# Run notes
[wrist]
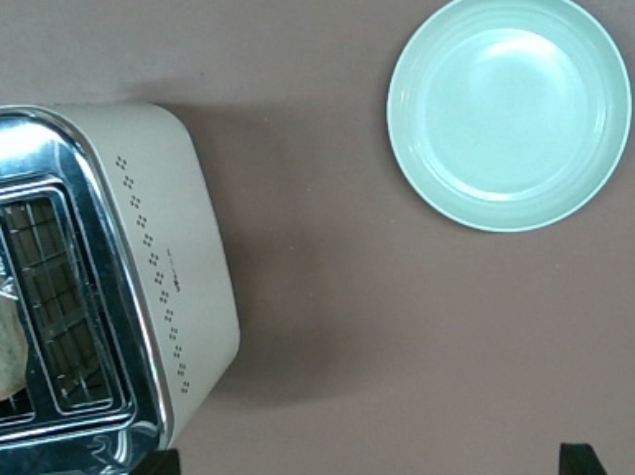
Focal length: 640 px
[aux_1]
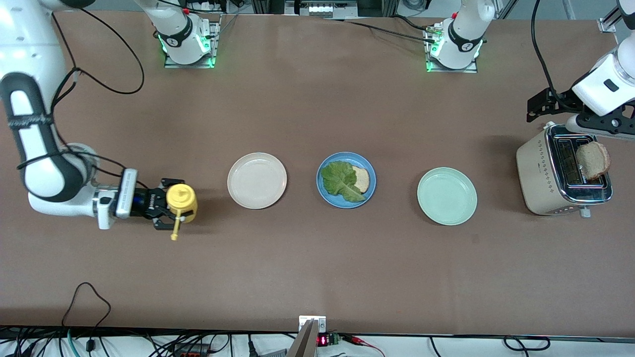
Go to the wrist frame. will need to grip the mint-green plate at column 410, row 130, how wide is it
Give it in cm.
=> 19.9 centimeters
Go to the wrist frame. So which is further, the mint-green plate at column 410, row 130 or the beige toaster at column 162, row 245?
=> The mint-green plate
